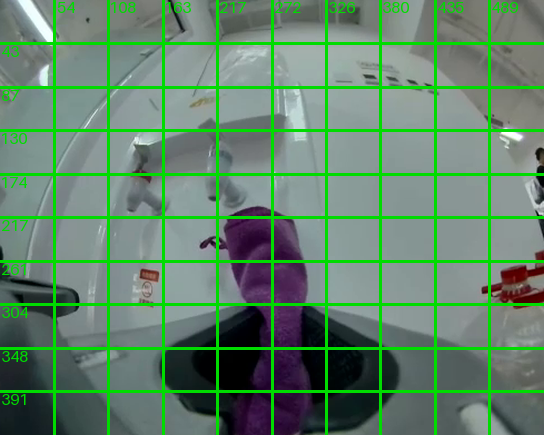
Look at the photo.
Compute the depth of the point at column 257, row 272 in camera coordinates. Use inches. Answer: 3.9 inches
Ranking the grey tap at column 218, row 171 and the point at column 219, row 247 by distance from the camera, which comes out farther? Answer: the point at column 219, row 247
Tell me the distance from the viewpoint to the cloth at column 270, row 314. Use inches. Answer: 3.4 inches
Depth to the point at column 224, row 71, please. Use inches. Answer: 13.9 inches
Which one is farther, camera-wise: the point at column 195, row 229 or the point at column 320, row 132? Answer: the point at column 320, row 132
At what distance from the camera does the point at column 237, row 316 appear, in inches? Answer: 3.2 inches
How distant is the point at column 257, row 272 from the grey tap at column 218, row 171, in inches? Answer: 3.8 inches
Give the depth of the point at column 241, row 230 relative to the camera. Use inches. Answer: 4.2 inches
